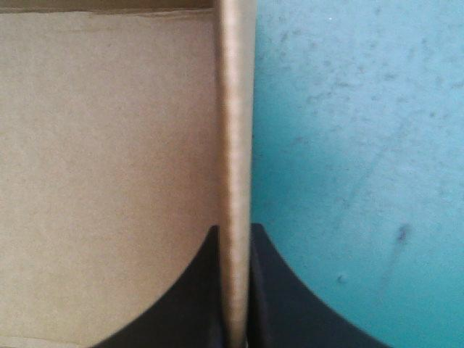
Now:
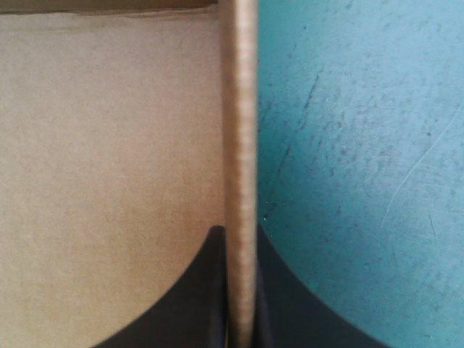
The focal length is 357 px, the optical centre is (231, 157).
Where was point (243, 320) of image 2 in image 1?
moved
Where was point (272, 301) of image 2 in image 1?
on the gripper
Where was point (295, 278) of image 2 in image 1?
on the gripper
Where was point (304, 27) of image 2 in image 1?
out of view
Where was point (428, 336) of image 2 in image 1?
hidden
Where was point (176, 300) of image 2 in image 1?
on the gripper
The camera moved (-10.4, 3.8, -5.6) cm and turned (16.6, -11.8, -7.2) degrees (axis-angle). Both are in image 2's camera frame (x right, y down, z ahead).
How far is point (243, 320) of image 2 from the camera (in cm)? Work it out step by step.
Match in image 1: it moved, so can't triangulate
Depth by eye ~ 8.7 cm
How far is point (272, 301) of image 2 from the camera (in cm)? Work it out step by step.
Match in image 1: it moves with the camera, so can't triangulate
Depth by eye ~ 7.6 cm
